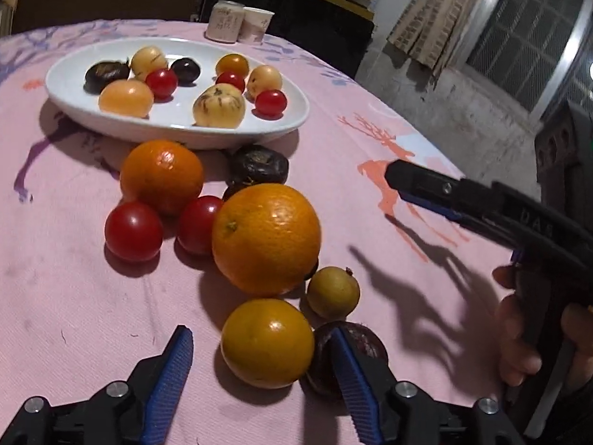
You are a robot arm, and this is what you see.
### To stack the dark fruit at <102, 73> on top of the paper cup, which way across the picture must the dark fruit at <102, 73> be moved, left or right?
Right

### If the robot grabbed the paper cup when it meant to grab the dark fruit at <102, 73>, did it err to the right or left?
Right

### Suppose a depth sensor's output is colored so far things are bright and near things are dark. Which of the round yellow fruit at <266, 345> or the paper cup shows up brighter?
The paper cup

